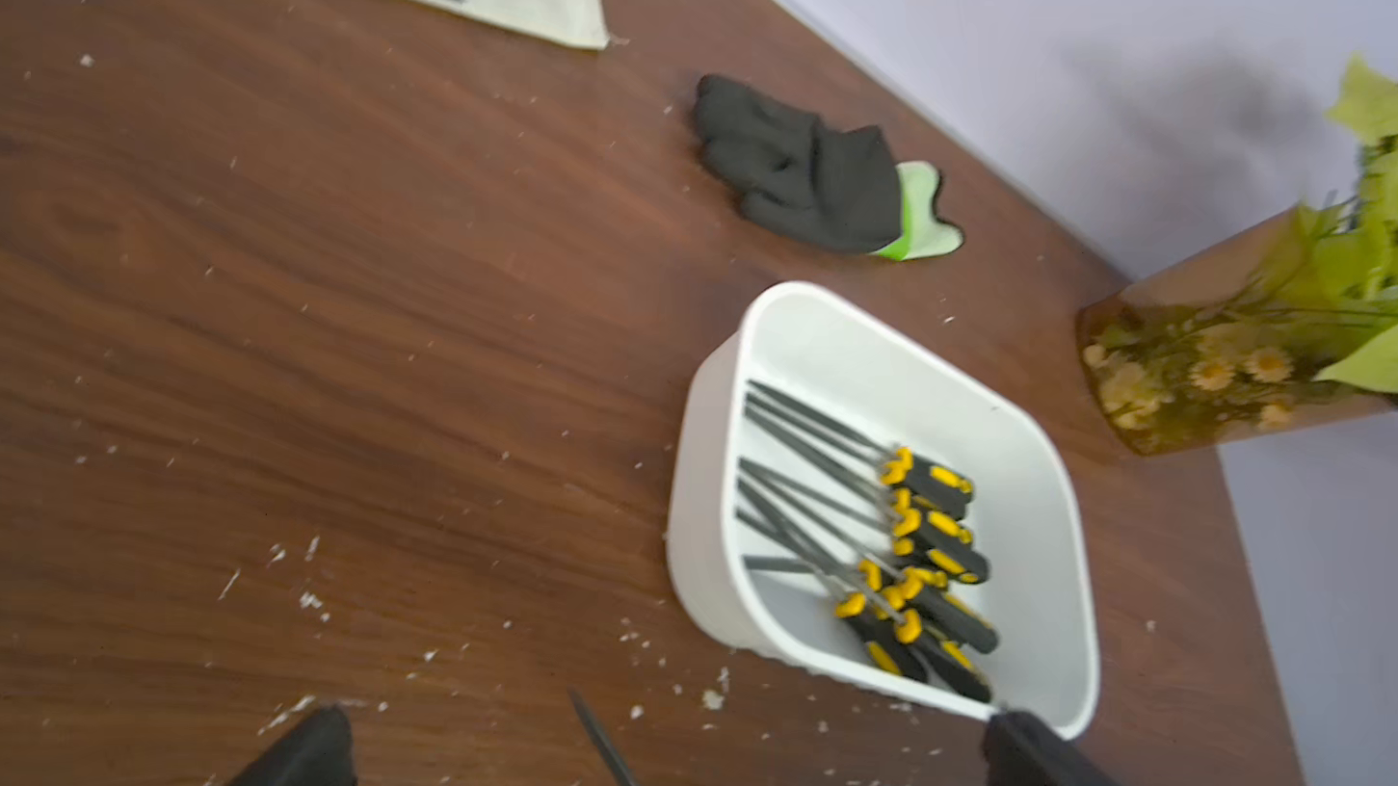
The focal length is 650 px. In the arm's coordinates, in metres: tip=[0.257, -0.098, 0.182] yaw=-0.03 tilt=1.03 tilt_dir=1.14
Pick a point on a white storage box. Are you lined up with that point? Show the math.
White storage box: at (809, 344)
Where the gripper would land if it went straight down: (392, 704)
Offset right in the picture: about 0.178 m
Offset up in the picture: about 0.158 m
Picture right, in the arm's axes = (cos(yaw), sin(yaw)) = (cos(-0.03), sin(-0.03)) = (1.000, -0.030)
Picture up, in the arm's axes = (-sin(yaw), cos(yaw)) = (0.030, 1.000)
Move = offset right * picture right + offset up * picture up = 0.178 * (1.000, -0.030) + 0.158 * (0.030, 1.000) = (0.183, 0.153) m
New position = tip + move = (0.257, -0.098) + (0.183, 0.153) = (0.440, 0.055) m
Distance to move = sqrt(0.183^2 + 0.153^2) = 0.239 m
Lined up (within 0.02 m)? 0.239 >= 0.02, so no
